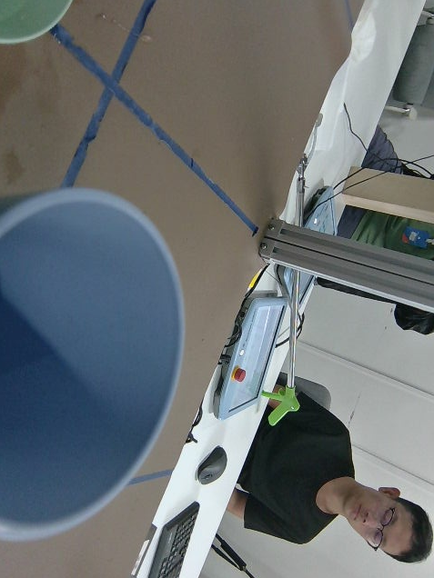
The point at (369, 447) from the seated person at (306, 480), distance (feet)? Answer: 3.4
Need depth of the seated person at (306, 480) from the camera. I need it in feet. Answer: 4.7
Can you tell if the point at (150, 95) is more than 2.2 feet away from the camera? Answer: nope
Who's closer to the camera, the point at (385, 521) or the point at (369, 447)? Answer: point at (385, 521)
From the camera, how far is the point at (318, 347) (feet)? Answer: 8.2
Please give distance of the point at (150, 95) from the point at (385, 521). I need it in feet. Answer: 4.6
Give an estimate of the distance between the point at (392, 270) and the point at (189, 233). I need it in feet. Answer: 0.9
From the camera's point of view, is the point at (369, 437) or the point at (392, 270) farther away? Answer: point at (369, 437)
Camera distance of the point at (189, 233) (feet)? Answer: 1.7
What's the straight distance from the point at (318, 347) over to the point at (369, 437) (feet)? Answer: 1.8
